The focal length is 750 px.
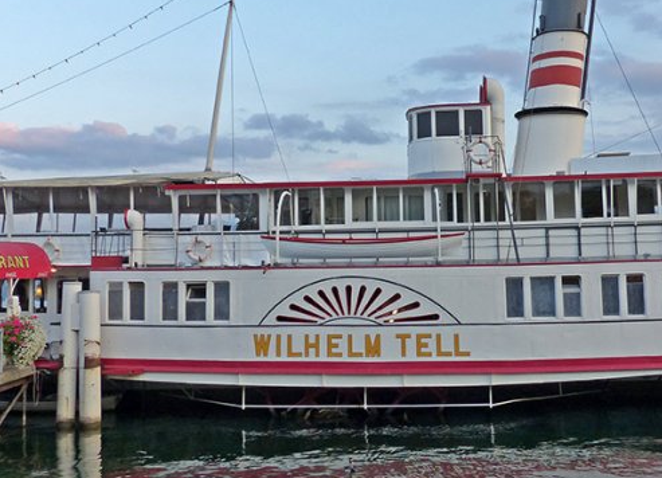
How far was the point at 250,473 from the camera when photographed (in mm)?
14943

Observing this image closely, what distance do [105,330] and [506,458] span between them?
10.3m

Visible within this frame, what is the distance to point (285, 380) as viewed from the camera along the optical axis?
1834 cm

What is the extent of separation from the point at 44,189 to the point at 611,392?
1818 centimetres

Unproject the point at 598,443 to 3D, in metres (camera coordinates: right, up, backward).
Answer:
(5.72, -4.38, -16.06)

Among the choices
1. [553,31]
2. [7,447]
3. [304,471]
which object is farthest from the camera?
[553,31]

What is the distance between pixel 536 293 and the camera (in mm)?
18038

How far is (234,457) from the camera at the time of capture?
1621cm

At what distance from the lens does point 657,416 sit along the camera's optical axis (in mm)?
18417

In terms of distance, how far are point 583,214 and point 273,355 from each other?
9058mm

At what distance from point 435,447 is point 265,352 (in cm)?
474

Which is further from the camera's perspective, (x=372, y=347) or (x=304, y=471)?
(x=372, y=347)

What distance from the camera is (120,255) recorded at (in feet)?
67.4

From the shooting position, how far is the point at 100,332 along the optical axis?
19.1m

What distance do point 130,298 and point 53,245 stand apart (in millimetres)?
5575

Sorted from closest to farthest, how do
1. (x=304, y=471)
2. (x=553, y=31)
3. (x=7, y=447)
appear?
(x=304, y=471), (x=7, y=447), (x=553, y=31)

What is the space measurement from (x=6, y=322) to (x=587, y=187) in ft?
50.4

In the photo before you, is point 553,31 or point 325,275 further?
point 553,31

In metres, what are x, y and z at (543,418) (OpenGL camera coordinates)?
(5.25, -4.42, -18.57)

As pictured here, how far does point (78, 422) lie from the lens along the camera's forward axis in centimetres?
1900

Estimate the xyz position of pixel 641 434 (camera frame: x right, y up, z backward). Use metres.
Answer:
(7.00, -4.40, -16.87)

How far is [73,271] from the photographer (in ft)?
77.1

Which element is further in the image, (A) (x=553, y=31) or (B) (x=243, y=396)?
(A) (x=553, y=31)
